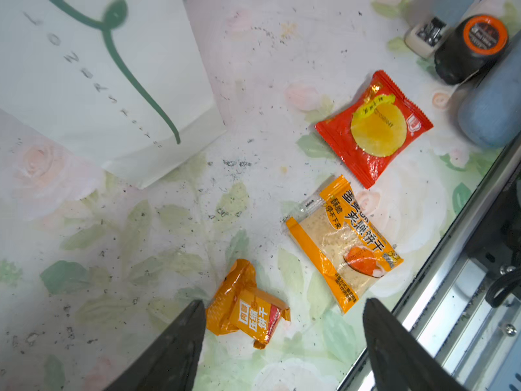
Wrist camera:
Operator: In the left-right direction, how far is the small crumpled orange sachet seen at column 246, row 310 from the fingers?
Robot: Left 0.033 m
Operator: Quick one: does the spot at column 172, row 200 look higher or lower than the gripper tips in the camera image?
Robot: Higher
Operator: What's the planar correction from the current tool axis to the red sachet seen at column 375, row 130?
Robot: Right 0.099 m / up 0.034 m
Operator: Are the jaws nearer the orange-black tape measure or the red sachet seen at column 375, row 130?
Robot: The red sachet
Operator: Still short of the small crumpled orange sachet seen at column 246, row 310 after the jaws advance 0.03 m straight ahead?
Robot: Yes
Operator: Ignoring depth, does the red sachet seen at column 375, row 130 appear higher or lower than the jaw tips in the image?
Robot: Higher
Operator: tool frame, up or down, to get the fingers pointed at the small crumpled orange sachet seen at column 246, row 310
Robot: Down
